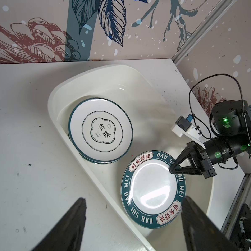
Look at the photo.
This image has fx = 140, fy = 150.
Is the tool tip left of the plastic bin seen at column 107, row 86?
No

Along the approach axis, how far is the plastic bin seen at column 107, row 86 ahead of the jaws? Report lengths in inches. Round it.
16 inches

